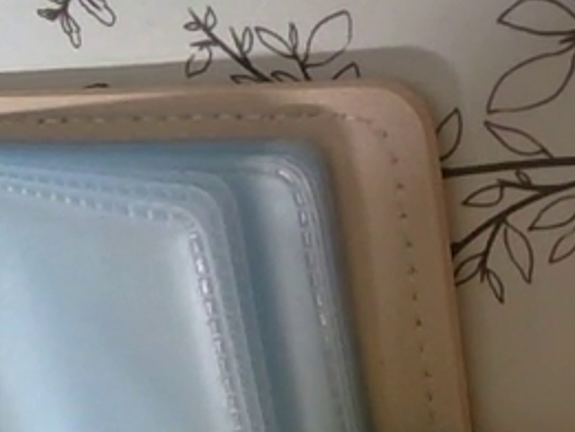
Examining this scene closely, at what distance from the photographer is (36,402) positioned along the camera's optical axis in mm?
108

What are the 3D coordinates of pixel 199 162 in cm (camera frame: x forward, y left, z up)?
(8.5, 0.8, 0.5)

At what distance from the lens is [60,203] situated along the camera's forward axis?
93 mm

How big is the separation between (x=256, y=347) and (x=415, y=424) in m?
0.02

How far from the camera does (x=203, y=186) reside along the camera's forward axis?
0.08 m

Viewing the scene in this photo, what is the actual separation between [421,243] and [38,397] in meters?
0.05

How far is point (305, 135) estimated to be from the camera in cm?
8.3

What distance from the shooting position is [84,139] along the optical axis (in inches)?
3.72

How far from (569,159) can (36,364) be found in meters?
0.07

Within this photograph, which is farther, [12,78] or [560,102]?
[12,78]

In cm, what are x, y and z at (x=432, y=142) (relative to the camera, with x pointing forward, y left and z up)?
(7.9, -1.4, 0.7)

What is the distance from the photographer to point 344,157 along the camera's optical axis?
8.3 cm

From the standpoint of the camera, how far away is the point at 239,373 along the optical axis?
0.09 m

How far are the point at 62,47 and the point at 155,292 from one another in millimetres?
27

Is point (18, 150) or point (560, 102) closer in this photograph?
point (560, 102)

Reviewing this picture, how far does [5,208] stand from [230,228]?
2.7 centimetres

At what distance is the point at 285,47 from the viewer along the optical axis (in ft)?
0.27

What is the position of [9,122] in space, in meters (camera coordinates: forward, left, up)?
(0.100, 0.030, 0.011)

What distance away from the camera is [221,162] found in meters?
0.08
